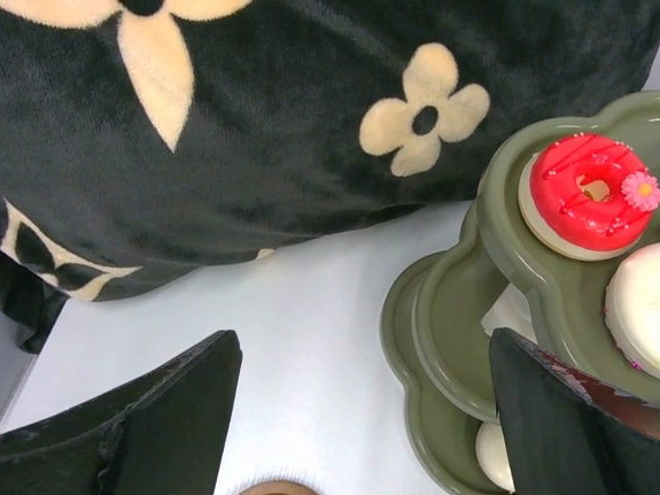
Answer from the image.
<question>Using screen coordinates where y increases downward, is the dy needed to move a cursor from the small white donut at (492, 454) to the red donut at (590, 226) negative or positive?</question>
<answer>Negative.</answer>
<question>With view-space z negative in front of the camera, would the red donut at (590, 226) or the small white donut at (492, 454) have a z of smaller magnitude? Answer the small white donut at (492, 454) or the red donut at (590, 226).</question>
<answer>The red donut.</answer>
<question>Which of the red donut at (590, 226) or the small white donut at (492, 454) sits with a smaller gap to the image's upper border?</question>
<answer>The red donut.</answer>
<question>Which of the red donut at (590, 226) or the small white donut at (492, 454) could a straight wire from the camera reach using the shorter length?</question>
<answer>The red donut.</answer>
